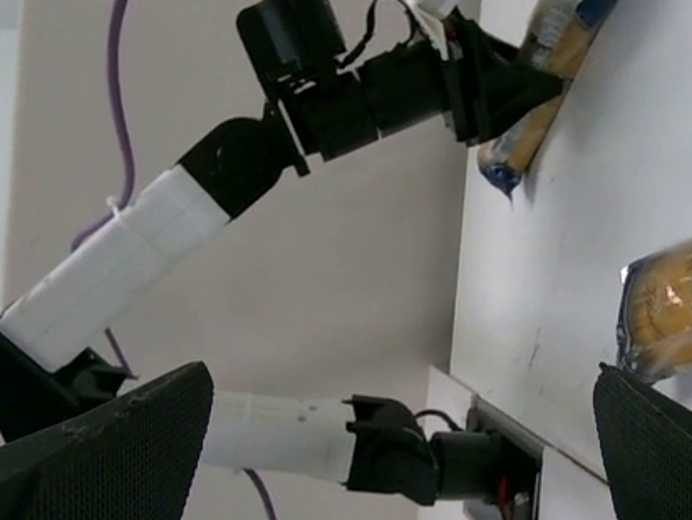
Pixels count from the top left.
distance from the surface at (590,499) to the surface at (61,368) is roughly 397 mm
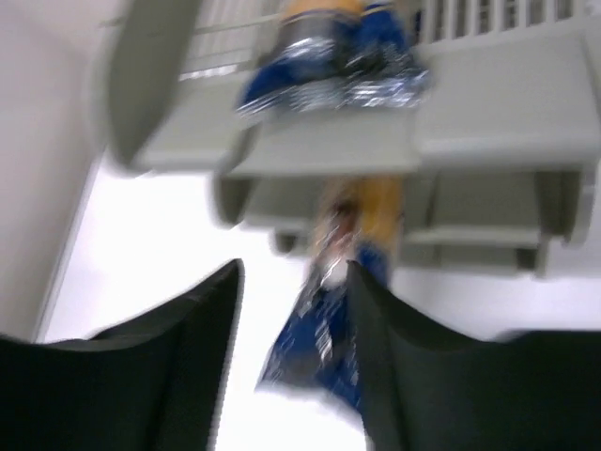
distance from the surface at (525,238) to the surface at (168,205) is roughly 427 mm
